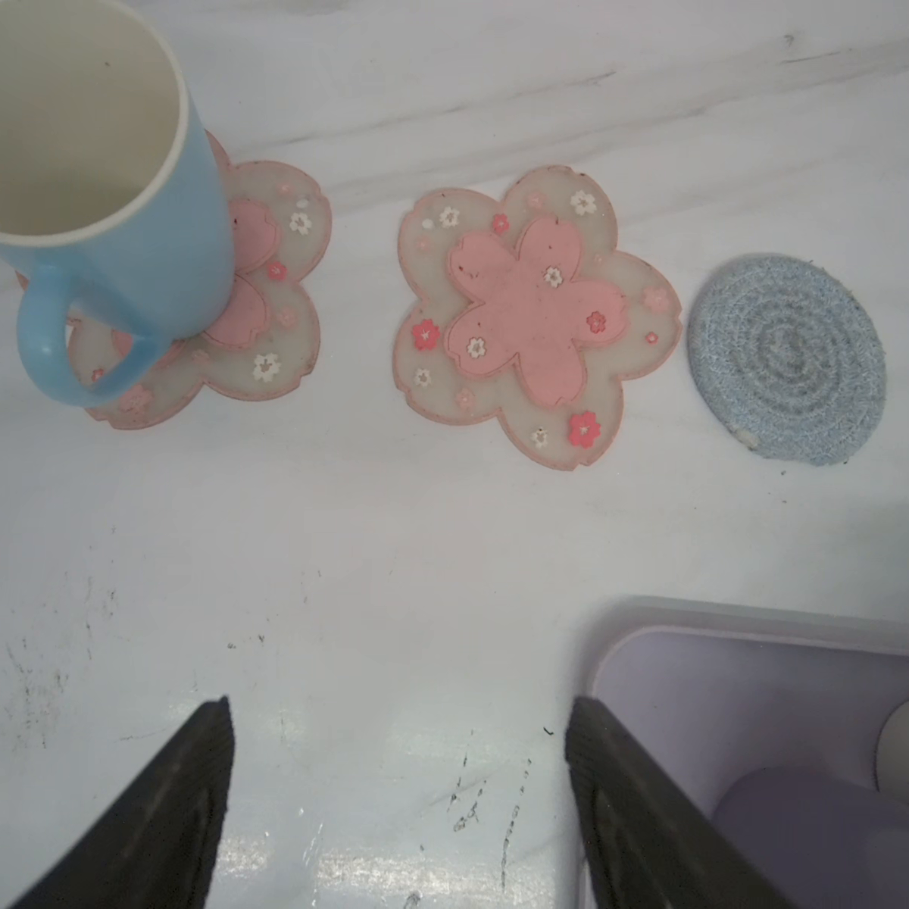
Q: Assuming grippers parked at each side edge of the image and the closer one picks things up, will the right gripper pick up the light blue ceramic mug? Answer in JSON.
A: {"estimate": "no"}
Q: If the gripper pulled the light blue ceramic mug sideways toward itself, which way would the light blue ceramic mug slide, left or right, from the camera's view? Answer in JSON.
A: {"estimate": "right"}
